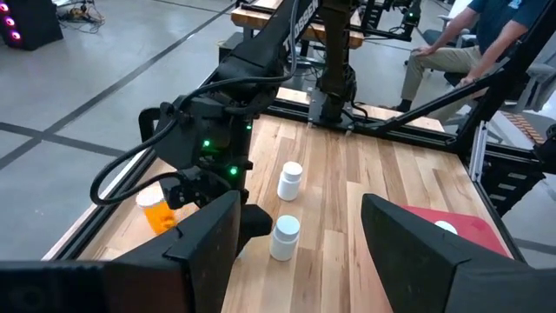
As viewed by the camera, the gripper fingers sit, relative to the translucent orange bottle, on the right.
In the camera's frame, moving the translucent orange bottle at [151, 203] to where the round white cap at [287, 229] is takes 20 centimetres right, 4 centimetres down and 1 centimetre forward.
